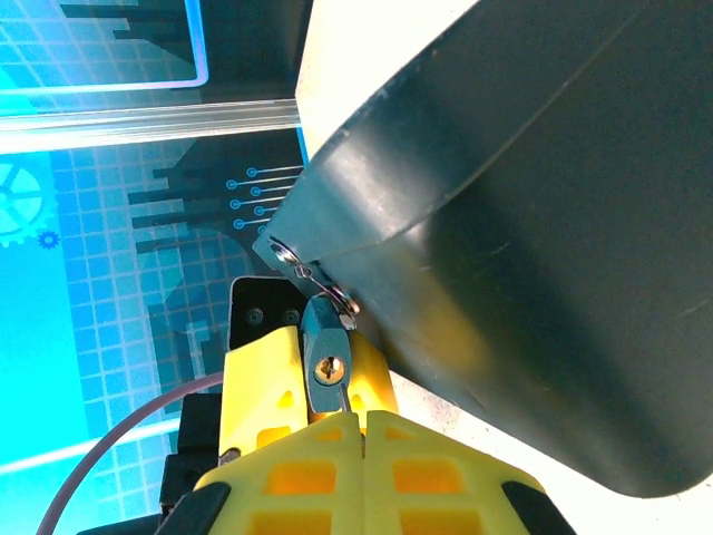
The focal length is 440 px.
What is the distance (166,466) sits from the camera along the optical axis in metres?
0.17

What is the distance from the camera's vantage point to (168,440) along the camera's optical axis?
678 mm

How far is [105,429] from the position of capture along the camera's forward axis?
658 mm

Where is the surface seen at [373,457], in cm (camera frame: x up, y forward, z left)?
(-3.0, 7.0, -0.3)

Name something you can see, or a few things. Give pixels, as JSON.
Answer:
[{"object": "small silver catch", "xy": [292, 259]}, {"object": "big dark box", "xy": [490, 212]}, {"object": "slim dark metal key", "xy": [345, 404]}]

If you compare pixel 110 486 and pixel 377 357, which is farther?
pixel 110 486

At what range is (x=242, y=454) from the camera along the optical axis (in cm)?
12.5

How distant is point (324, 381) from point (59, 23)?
0.64 m

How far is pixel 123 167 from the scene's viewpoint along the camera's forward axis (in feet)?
2.40

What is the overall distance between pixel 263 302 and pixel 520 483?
0.17 metres

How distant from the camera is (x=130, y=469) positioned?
65.8cm

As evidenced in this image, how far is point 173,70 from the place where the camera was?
652 millimetres

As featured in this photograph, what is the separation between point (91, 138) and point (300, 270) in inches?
29.72

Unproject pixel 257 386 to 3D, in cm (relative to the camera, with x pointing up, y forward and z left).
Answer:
(-3.3, 12.8, 2.9)

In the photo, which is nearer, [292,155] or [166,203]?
[166,203]

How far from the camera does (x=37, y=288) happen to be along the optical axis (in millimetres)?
669

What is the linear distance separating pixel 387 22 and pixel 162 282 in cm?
54.6

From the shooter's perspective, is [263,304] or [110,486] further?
[110,486]
